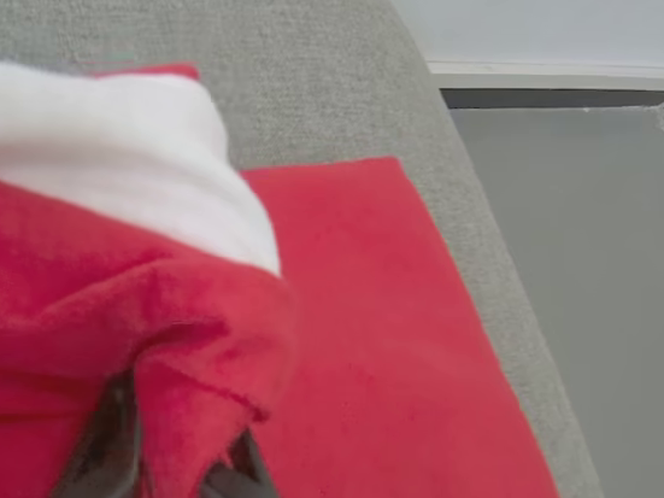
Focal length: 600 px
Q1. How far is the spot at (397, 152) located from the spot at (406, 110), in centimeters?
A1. 2.0 cm.

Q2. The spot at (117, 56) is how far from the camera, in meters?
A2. 0.182 m.

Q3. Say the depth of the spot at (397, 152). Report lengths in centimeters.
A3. 20.3 cm.

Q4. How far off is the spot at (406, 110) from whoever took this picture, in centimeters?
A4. 21.5 cm.

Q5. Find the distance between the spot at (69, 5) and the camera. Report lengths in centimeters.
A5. 18.9 cm.

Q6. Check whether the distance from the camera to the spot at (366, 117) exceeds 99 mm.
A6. Yes.

